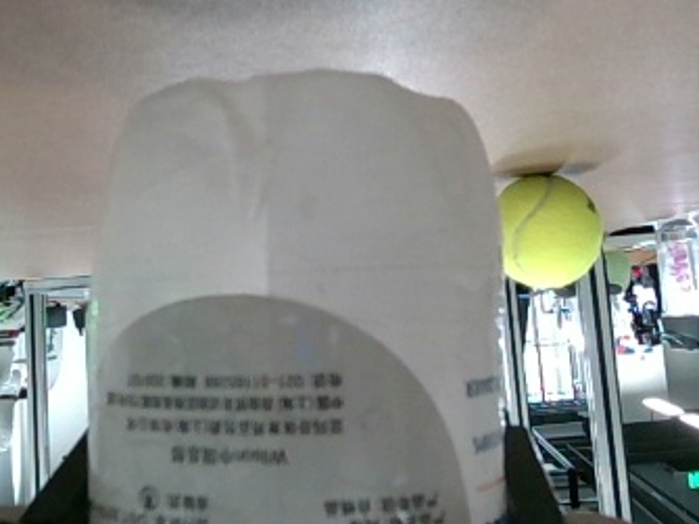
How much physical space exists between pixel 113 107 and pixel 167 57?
0.052 metres

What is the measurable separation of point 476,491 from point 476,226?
0.132 ft

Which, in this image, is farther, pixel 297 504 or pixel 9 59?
pixel 9 59

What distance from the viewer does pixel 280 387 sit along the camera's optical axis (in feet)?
0.378

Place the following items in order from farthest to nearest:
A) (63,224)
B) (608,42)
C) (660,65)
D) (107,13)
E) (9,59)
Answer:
1. (63,224)
2. (660,65)
3. (608,42)
4. (9,59)
5. (107,13)

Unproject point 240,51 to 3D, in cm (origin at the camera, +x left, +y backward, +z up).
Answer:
(2.7, -19.4, 5.2)

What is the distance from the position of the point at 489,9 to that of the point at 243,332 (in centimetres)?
10.2

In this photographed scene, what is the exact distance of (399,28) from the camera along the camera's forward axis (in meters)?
0.186

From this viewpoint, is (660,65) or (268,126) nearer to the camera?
(268,126)

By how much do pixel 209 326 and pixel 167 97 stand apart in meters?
0.037

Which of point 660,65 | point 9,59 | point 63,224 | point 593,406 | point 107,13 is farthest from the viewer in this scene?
point 593,406

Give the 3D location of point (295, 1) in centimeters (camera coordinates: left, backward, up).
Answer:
(1.1, -16.4, 5.4)

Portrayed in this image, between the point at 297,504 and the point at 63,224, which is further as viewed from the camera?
the point at 63,224

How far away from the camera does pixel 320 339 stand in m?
0.116

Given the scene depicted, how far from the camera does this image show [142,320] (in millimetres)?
123

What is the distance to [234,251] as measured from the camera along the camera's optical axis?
0.385ft

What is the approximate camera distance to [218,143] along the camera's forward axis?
4.68 inches

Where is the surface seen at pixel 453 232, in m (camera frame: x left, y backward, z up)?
(-0.016, -0.125, 0.005)

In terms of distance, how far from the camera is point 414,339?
0.120m

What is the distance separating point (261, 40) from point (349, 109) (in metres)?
0.076

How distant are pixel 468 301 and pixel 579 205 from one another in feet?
1.150

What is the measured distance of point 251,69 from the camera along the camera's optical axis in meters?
0.211

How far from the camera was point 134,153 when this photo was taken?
12.7 cm
